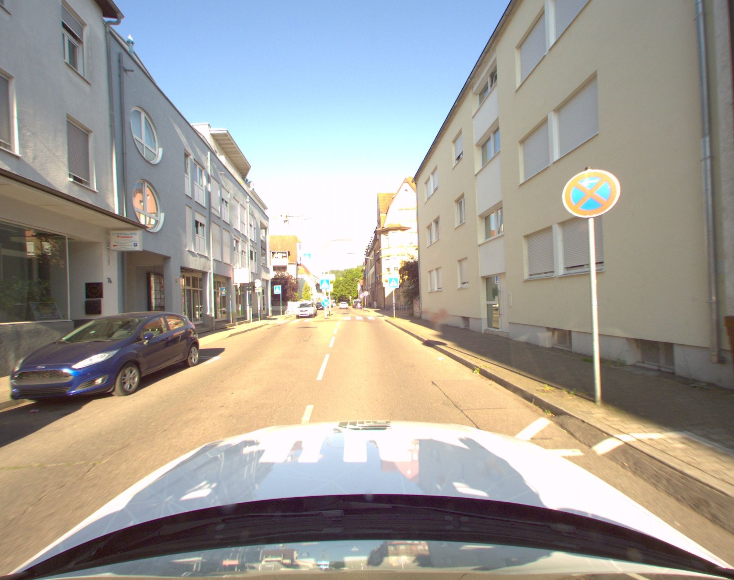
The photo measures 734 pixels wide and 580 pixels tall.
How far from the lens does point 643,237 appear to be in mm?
5773

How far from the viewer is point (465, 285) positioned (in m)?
14.6

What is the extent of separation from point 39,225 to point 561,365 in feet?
40.8

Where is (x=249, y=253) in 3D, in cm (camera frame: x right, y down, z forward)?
(-981, -296, 2662)

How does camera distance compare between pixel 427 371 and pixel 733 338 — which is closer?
pixel 733 338

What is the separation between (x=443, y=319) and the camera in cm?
1736

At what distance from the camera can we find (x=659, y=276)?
550 cm

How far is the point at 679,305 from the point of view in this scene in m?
5.17

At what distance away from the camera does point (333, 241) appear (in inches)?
986

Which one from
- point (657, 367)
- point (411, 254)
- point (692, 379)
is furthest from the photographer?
point (411, 254)

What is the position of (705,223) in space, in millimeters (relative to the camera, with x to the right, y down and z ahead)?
(4791, -917, 4694)

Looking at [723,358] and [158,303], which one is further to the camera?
[158,303]

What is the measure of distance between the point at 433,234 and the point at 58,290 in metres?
16.5

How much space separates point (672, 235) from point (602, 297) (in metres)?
1.76

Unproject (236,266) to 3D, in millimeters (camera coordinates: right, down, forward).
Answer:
(-9569, -1650, 23395)

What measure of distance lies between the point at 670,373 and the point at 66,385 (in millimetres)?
9783

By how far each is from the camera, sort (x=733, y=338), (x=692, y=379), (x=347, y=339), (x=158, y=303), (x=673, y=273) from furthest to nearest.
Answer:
(x=158, y=303), (x=347, y=339), (x=673, y=273), (x=692, y=379), (x=733, y=338)

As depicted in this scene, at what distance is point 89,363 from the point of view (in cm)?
517

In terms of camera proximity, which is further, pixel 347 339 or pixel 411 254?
pixel 411 254

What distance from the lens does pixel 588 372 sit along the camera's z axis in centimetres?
572

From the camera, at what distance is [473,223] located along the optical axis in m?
13.1

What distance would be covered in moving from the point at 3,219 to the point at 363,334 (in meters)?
11.4

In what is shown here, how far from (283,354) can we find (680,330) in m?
8.33
